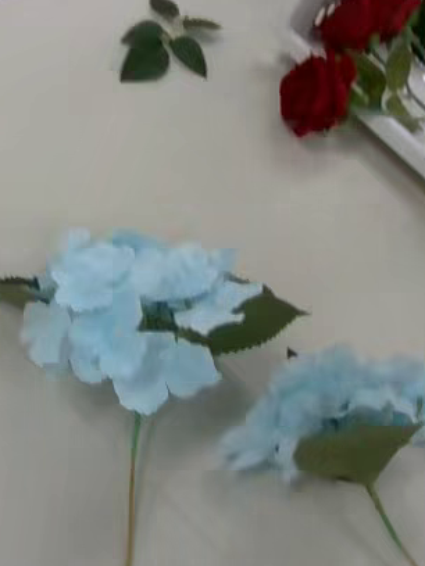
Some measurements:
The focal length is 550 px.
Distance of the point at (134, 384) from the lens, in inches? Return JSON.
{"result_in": 11.9}

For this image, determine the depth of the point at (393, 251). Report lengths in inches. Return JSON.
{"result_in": 22.0}

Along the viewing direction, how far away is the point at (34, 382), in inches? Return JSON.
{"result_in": 14.5}

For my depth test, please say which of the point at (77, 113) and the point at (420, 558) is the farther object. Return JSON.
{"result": "point at (77, 113)"}

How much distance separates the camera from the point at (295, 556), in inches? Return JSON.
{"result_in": 14.5}

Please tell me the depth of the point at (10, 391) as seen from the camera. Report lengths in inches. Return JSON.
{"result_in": 14.2}

